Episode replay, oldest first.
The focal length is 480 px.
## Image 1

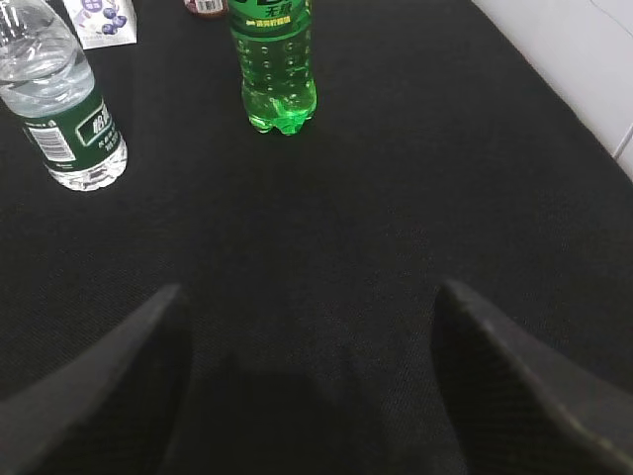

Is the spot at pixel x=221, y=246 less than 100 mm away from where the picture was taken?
No
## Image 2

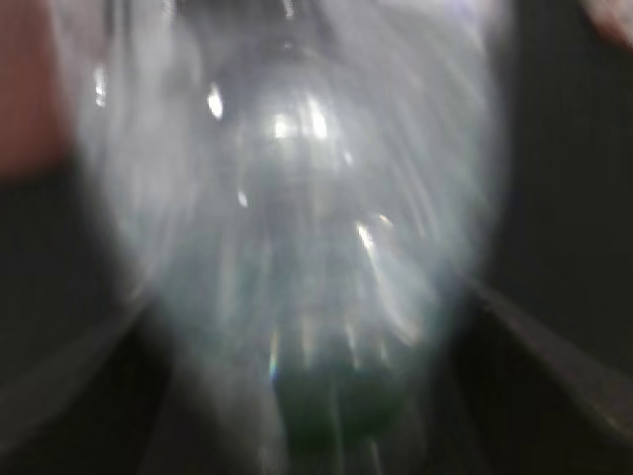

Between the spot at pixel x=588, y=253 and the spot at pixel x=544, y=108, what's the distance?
67 mm
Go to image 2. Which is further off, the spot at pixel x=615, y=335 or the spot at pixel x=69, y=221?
The spot at pixel x=69, y=221
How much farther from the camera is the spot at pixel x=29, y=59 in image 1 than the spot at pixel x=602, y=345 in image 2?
158 mm
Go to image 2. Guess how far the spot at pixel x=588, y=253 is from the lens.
145 mm
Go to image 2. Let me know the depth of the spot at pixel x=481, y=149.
175 mm
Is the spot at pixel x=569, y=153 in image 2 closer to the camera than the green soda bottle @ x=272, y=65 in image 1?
Yes
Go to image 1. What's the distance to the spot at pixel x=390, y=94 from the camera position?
413 mm
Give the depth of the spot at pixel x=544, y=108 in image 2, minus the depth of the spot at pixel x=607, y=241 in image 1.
-132 mm
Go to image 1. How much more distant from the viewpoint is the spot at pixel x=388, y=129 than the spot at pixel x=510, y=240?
67 mm
